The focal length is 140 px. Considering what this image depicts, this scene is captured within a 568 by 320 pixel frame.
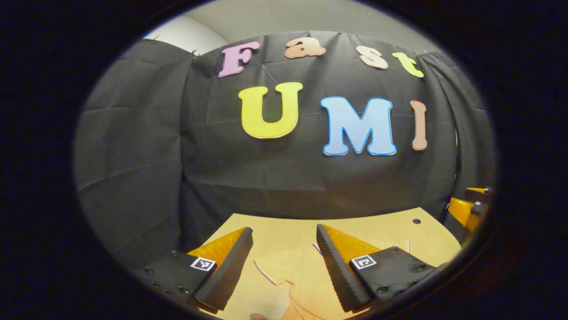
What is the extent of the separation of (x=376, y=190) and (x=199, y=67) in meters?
1.704

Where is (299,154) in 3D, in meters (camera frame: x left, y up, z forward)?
(-0.087, 0.049, 0.740)

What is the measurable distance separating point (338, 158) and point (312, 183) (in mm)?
204

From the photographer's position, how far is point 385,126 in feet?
2.044

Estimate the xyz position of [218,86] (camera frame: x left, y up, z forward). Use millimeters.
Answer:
(466, 622, 799)

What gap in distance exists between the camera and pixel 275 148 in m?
0.757

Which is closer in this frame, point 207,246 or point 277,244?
point 207,246

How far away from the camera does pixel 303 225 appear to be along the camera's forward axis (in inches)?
25.76

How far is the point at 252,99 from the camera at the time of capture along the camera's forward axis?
76.0cm

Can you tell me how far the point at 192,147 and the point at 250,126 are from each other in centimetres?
44.4

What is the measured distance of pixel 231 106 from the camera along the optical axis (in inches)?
31.02

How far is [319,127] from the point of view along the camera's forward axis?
0.720 metres

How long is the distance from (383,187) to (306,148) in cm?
51.3

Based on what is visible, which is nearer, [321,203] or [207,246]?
[207,246]

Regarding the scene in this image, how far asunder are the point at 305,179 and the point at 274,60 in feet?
3.116

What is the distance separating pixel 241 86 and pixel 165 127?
0.615 m

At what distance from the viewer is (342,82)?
2.195 feet

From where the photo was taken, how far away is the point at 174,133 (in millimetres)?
776

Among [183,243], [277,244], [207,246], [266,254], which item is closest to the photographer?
[207,246]

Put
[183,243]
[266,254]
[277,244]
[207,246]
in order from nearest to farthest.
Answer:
[207,246]
[266,254]
[277,244]
[183,243]

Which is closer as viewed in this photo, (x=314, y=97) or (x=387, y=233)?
(x=387, y=233)

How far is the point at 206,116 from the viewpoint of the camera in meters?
0.802

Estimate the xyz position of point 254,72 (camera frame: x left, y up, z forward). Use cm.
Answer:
(19.6, 71.0, 78.3)
